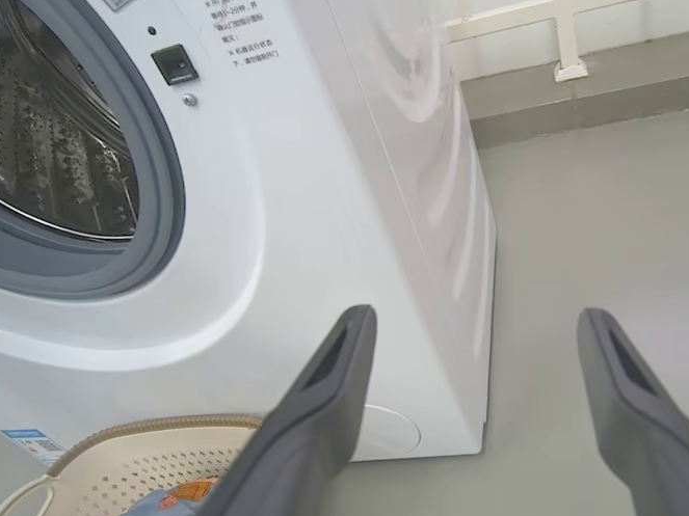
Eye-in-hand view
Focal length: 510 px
I want the depth gap: how far behind the spot at (260,36) is the spot at (401,436)?

22.5 centimeters

I want the depth gap: how far behind the spot at (660,106) is the spot at (582,42)?

20.2 centimeters

I want the depth gap: how far behind the spot at (187,214) is the spot at (377,490)?

14.0 centimeters

I'm checking: the spot at (295,511) further than 10 centimeters from the camera?

no

